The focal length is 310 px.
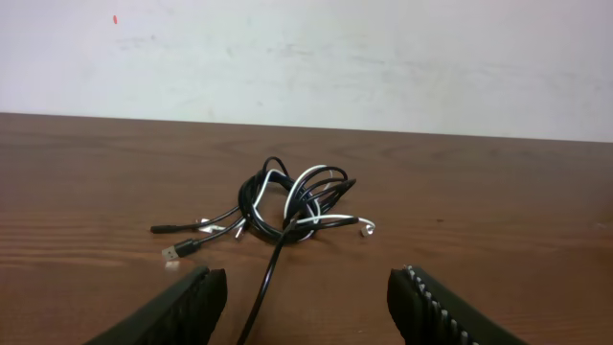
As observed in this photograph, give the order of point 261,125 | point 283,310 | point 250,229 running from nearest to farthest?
point 283,310
point 250,229
point 261,125

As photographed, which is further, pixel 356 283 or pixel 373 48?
pixel 373 48

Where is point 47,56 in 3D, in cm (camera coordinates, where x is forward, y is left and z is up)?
(49.4, 41.9, 18.8)

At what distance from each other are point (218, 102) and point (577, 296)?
57.4cm

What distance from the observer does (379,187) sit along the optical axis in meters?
0.464

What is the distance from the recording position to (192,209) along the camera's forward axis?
373 millimetres

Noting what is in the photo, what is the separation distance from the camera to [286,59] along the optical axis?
545 mm

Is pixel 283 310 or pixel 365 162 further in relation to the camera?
pixel 365 162

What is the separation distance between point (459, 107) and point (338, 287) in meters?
0.495

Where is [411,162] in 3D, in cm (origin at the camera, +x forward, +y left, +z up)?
(54.4, -18.0, 1.9)

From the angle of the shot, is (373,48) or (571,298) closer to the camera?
(571,298)

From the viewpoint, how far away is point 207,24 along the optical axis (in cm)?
50.4

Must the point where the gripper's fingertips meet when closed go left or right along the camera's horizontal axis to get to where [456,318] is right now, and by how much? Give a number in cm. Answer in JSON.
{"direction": "right", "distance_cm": 3.2}

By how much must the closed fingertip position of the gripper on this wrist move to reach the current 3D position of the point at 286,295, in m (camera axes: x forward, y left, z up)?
(0.191, 0.019, -0.079)

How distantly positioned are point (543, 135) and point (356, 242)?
598 mm

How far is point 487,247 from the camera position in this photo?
377 mm

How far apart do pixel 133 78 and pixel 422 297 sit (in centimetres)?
59.0

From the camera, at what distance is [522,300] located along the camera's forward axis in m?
0.314

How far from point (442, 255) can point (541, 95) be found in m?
0.507

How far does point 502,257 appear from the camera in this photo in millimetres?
365

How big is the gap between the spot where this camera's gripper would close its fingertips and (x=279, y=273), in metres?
0.223

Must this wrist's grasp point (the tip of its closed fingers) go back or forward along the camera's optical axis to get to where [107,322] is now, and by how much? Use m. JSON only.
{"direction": "forward", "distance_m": 0.149}

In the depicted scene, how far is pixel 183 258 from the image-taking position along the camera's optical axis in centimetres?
30.7

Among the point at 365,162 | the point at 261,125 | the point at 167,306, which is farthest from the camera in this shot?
the point at 261,125

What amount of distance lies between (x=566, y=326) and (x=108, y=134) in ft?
2.111

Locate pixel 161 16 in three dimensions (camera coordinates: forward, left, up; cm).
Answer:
(49.0, 23.4, 24.8)

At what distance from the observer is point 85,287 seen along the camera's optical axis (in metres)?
0.269
